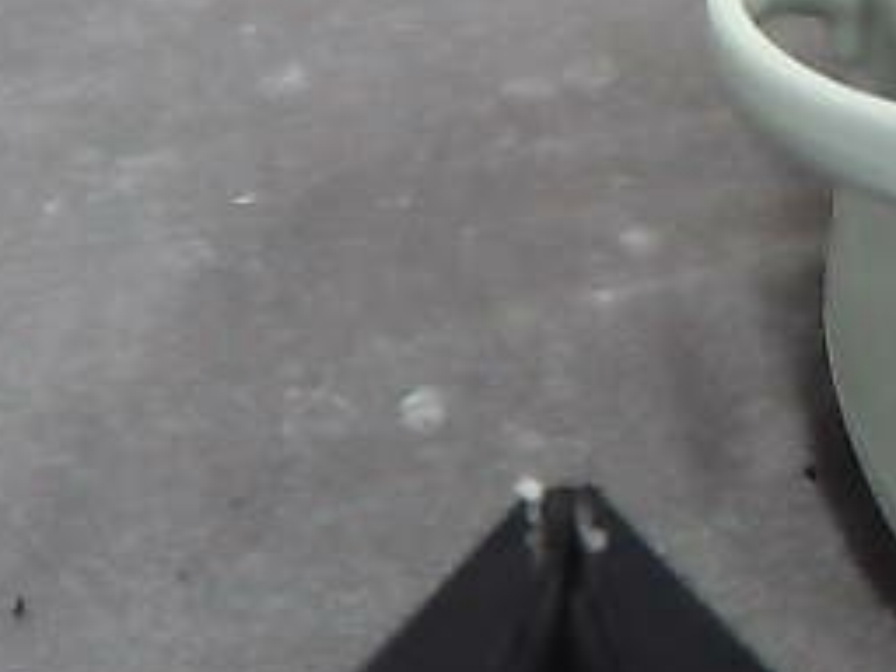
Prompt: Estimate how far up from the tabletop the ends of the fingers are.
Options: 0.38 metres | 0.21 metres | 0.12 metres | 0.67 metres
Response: 0.12 metres

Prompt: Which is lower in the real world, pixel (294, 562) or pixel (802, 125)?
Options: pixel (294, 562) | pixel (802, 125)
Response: pixel (294, 562)

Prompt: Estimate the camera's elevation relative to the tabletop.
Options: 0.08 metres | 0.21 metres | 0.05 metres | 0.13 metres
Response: 0.21 metres

